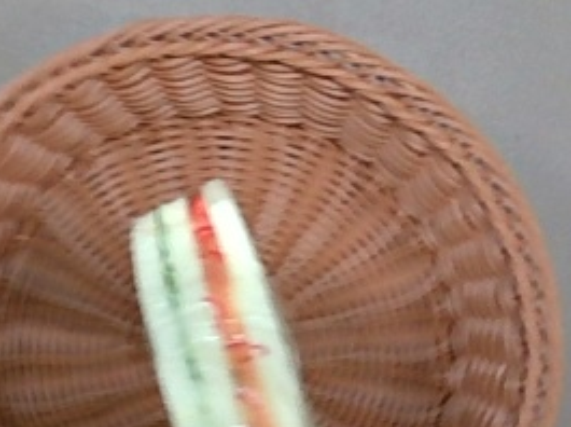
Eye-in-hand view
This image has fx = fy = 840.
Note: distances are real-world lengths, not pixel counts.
The direct distance between point column 158, row 279 and point column 95, row 387 works out to 86 millimetres.
The distance from the camera to point column 561, row 210 is 410 millimetres.
The camera is separated from point column 192, row 162 by 388 millimetres.
The straight-line distance between point column 561, row 210 and point column 192, row 162 is 177 millimetres.
Looking through the camera, point column 158, row 279 is about 345 millimetres away.
The camera sees point column 95, row 387 at a depth of 395 millimetres.
